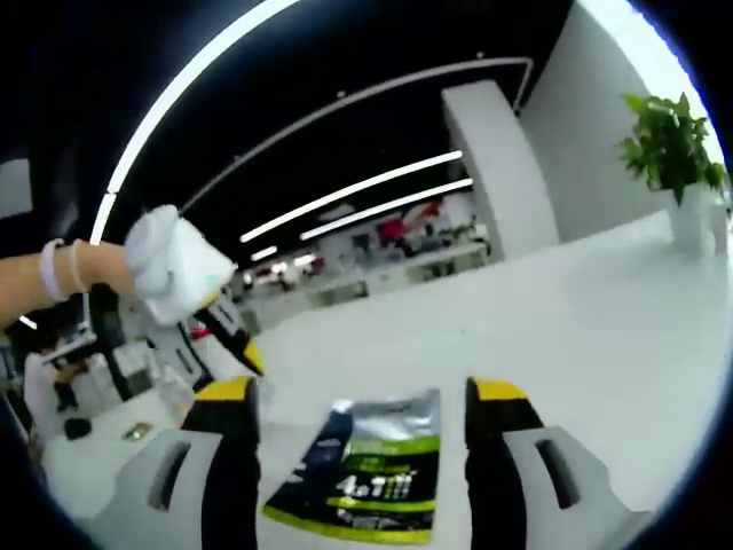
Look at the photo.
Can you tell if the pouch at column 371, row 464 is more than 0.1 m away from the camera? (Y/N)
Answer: Y
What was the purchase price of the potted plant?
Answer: That cannot be determined from the photo.
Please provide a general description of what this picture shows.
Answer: A wide-angle view shows a two-jawed gripper with yellow tips over a packet on a white table, with a gloved hand at the left, a potted plant at the right and a large room with strip lighting behind.
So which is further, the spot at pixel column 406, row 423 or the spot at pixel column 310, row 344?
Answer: The spot at pixel column 310, row 344
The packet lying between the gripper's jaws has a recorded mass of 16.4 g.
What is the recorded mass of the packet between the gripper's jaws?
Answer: The recorded mass of the packet is 16.4 g.
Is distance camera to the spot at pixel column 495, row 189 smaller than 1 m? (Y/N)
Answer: N
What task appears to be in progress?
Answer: The gripper appears to be positioned to pick up an item lying on a white surface.
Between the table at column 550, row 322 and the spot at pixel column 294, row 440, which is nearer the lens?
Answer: The spot at pixel column 294, row 440
